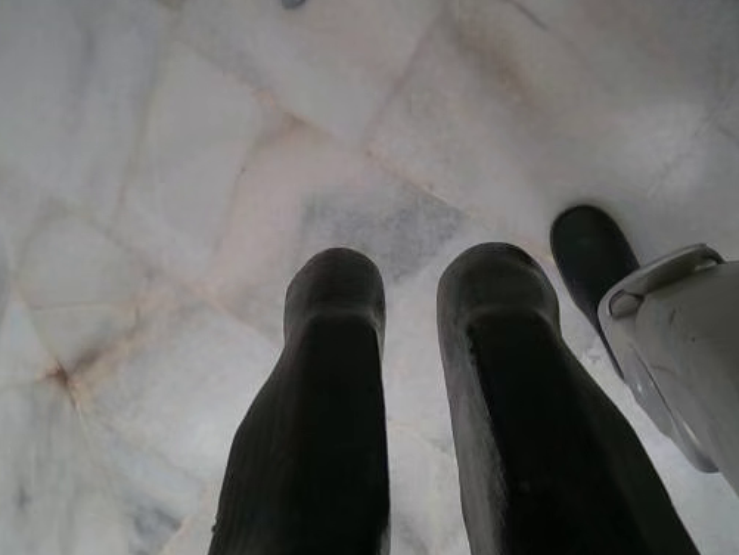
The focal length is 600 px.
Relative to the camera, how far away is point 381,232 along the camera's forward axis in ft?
2.08

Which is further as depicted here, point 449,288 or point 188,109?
point 188,109

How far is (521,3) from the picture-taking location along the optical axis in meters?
0.56

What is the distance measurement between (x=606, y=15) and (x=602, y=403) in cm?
57.4

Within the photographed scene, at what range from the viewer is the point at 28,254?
2.492 feet

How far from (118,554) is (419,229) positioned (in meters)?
0.60

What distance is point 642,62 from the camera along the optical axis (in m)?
0.55

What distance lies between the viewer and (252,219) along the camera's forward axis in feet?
2.18

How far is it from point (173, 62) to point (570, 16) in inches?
16.60

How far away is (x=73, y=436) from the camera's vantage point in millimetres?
795

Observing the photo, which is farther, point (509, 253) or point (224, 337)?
point (224, 337)

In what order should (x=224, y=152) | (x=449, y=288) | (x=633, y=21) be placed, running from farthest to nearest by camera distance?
(x=224, y=152) > (x=633, y=21) > (x=449, y=288)

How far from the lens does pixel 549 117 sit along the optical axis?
0.57m

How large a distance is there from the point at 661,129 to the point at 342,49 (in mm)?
322

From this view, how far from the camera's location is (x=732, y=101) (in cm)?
53.7

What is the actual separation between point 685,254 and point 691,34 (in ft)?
1.10

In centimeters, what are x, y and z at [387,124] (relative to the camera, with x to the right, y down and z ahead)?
(1.8, -15.8, 61.0)

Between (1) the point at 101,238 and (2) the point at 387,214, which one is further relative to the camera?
(1) the point at 101,238

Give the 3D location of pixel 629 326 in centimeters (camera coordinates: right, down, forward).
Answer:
(14.6, 2.8, 33.5)

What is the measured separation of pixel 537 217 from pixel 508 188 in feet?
0.14

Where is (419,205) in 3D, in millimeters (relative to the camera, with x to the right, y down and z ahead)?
(52, -75, 619)

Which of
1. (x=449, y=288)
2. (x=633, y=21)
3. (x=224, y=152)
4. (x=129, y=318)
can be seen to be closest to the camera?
(x=449, y=288)

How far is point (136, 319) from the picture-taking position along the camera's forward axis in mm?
730
